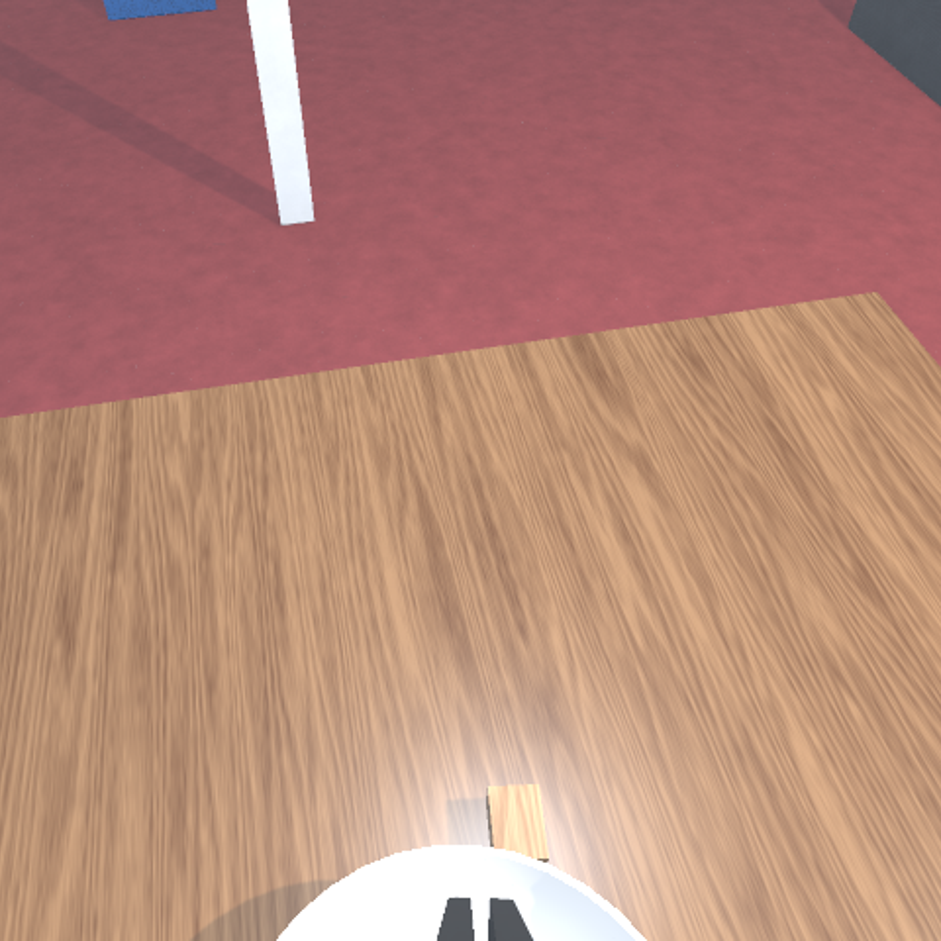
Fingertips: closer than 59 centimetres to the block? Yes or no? Yes.
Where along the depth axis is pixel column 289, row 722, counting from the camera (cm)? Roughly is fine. 44 centimetres.
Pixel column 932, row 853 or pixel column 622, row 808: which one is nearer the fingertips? Pixel column 622, row 808.
